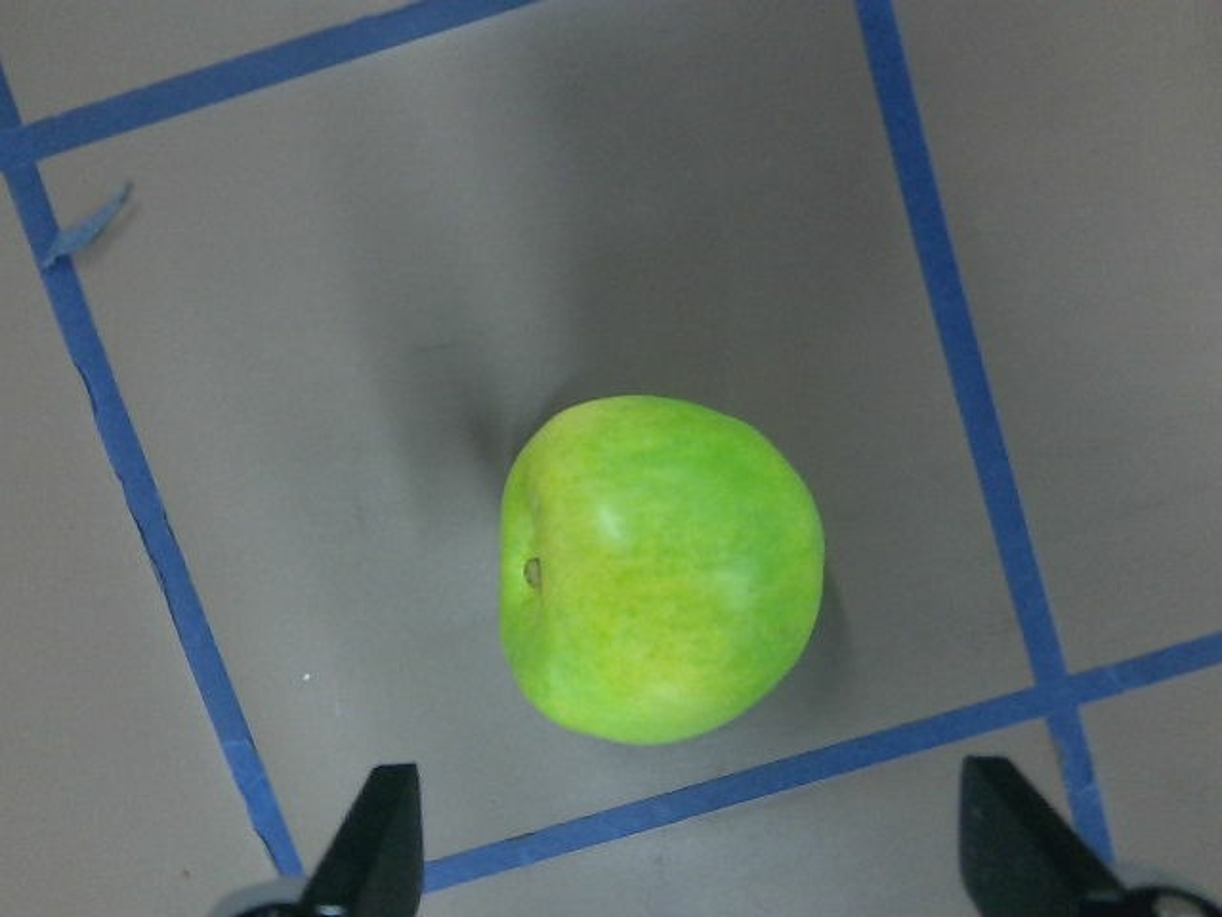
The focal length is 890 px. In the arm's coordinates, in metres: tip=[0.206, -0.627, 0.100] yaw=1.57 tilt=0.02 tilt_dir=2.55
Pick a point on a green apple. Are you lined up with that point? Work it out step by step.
Green apple: at (663, 533)
Going straight down, the gripper lands at: (674, 721)
Offset right in the picture: about -0.002 m
Offset up in the picture: about 0.040 m
Picture right, in the arm's axes = (cos(yaw), sin(yaw)) = (cos(1.57), sin(1.57)) = (0.001, 1.000)
Picture up, in the arm's axes = (-sin(yaw), cos(yaw)) = (-1.000, 0.001)
Move = offset right * picture right + offset up * picture up = -0.002 * (0.001, 1.000) + 0.040 * (-1.000, 0.001) = (-0.040, -0.002) m
Target = tip + move = (0.206, -0.627) + (-0.040, -0.002) = (0.166, -0.629) m
Distance to move = sqrt((-0.040)^2 + (-0.002)^2) = 0.040 m
Lined up (within 0.02 m)? 0.040 >= 0.02, so no
